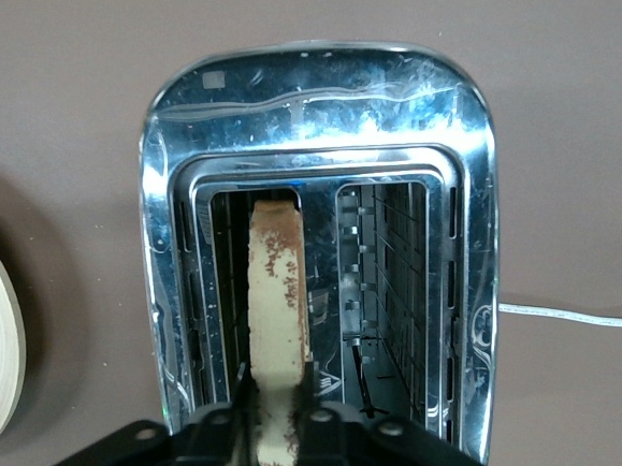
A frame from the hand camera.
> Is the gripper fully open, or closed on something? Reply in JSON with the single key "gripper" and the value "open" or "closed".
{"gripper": "closed"}
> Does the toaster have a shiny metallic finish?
Yes, its casing is shiny and reflective.
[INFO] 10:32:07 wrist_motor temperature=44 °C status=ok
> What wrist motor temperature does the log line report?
The log line reports a wrist motor temperature of 44 °C.
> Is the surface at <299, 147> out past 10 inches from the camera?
no
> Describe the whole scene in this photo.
A shiny metal toaster sits on a plain brownish-grey surface, with a slice of bread in its left slot and its right slot empty. Black gripper fingers reach in from the bottom edge around the bread. A white cord runs off to the right, and the edge of a pale round object shows at the left.
